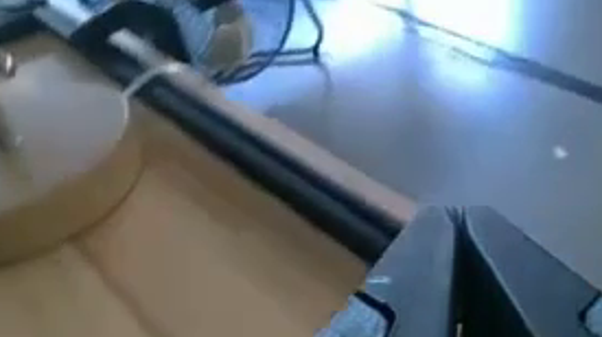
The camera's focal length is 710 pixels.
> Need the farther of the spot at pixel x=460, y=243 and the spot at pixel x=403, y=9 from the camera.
spot at pixel x=403, y=9
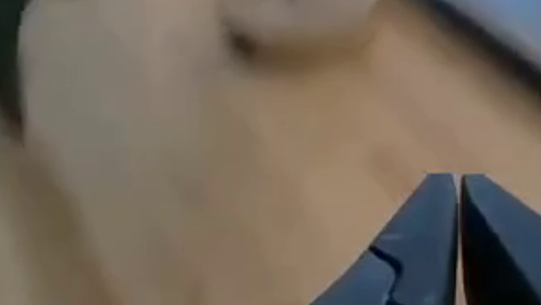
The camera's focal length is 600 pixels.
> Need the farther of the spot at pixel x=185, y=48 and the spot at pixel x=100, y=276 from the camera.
spot at pixel x=185, y=48
